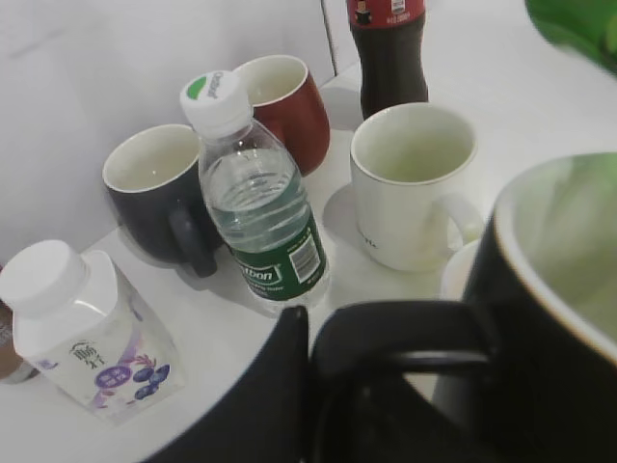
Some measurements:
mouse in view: no
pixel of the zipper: not found
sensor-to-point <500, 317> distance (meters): 0.080
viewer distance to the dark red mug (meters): 0.382
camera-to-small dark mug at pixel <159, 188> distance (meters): 0.329
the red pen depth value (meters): no red pen visible
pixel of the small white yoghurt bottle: <72, 328>
